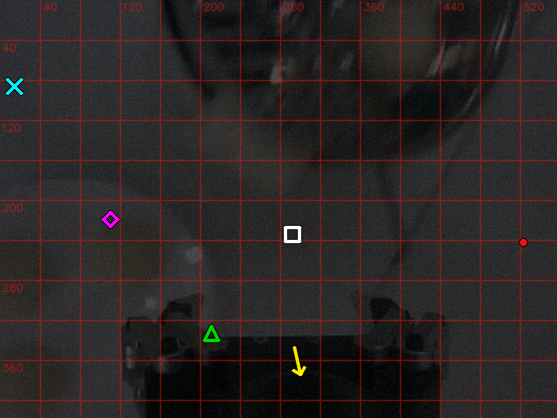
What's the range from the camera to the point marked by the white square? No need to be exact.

508 millimeters

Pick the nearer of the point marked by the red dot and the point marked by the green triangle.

the point marked by the green triangle

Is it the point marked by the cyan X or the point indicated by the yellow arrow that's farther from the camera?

the point marked by the cyan X

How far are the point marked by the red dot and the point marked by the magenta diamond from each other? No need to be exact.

667 millimeters

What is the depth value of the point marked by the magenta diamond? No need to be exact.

414 millimeters

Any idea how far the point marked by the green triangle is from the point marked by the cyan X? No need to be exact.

357 millimeters

